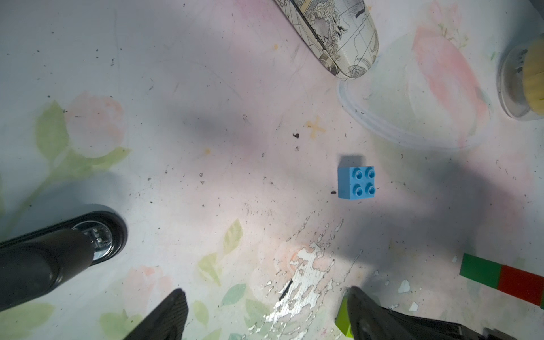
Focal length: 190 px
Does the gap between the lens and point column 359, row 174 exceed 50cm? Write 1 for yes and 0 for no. 0
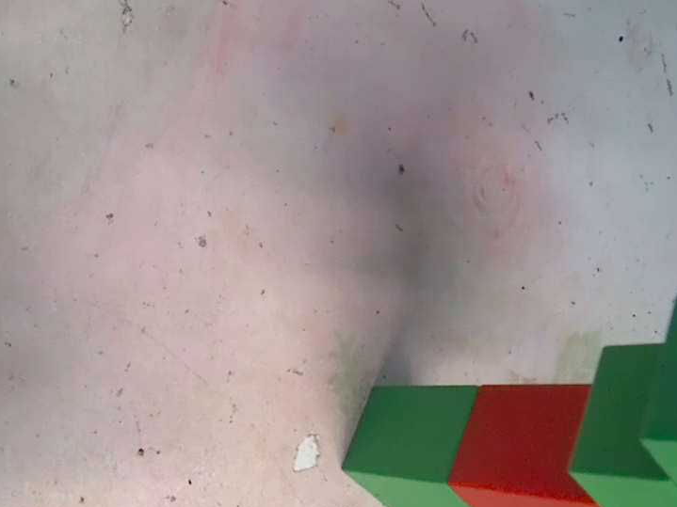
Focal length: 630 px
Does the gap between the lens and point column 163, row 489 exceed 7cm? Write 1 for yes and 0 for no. 1
